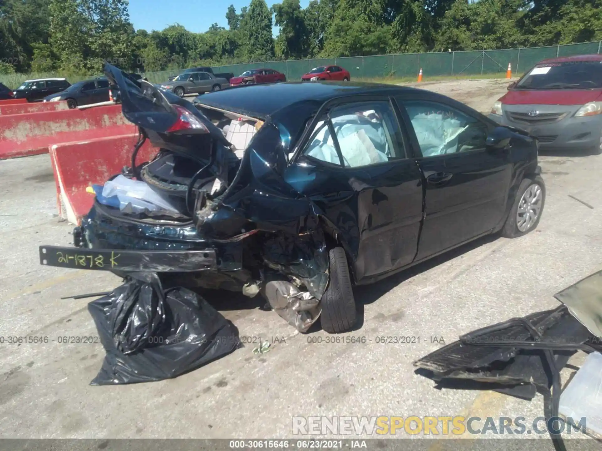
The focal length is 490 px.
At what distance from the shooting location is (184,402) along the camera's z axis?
292cm

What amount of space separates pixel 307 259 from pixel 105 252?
1333 mm

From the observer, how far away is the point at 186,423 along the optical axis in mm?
2773

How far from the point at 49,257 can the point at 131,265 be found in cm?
57

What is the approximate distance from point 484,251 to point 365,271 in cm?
197

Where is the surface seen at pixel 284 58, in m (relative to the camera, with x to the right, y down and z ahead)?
(-1.88, -19.08, 56.41)

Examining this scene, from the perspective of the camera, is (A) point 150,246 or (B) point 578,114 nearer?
(A) point 150,246

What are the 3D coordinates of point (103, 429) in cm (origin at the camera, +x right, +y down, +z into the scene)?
(-110, 114, 275)

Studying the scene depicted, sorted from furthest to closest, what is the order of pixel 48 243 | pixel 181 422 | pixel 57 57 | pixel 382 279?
pixel 57 57, pixel 48 243, pixel 382 279, pixel 181 422

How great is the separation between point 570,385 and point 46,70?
167ft

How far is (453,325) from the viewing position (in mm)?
3652

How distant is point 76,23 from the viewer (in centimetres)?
4538

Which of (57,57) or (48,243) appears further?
(57,57)

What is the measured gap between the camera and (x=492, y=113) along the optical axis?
9391 mm

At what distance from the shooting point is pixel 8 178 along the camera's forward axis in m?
9.11

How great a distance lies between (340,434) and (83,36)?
51.3 metres

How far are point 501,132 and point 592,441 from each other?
2.77m

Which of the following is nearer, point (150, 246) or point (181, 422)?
point (181, 422)

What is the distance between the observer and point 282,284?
3.51 meters

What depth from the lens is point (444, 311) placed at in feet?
12.7

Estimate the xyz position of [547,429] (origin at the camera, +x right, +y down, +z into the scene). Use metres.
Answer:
(1.33, 1.10, 2.66)

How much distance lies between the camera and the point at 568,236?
530 cm

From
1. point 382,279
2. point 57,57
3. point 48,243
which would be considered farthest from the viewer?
point 57,57
